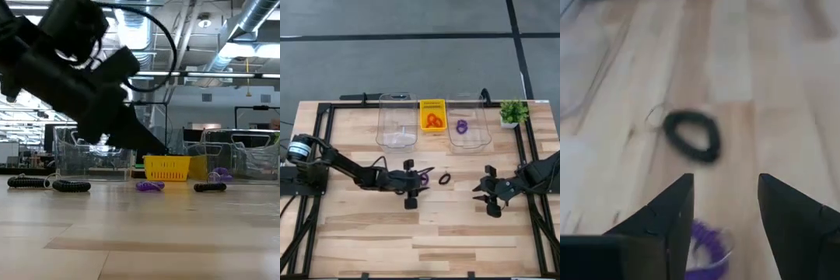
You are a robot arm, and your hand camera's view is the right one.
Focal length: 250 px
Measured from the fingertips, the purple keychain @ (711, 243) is 0.053 m away.
